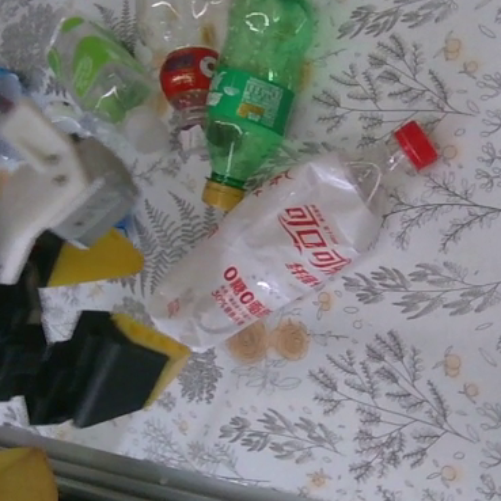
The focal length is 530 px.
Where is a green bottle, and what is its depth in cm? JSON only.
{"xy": [257, 79], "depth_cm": 35.2}
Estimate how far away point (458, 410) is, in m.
0.329
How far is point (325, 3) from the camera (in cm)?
39.1
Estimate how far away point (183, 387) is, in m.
0.447
